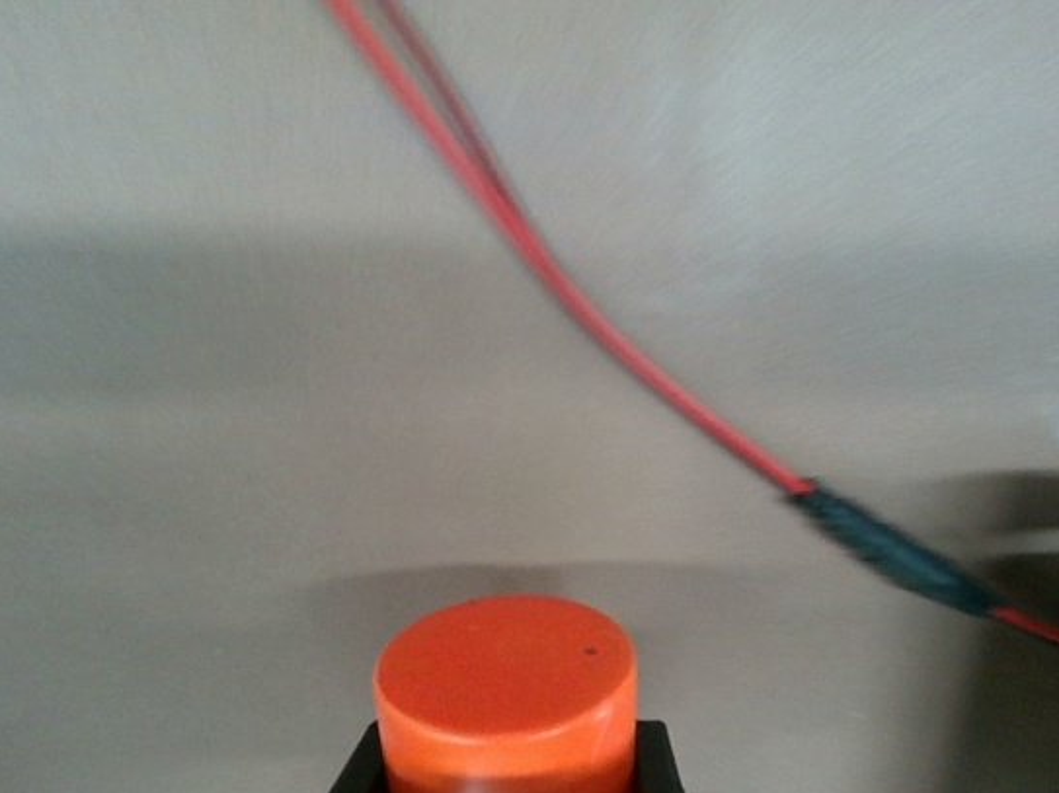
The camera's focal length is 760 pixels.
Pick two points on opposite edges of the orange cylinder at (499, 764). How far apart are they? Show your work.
Real size: about 4.3 cm
Edge pixels: (385, 766), (635, 763)
Size in the image = sqrt((635 - 385)^2 + (766 - 763)^2) = 250 px
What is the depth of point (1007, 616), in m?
0.188
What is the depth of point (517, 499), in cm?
16.9
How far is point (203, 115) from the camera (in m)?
0.138
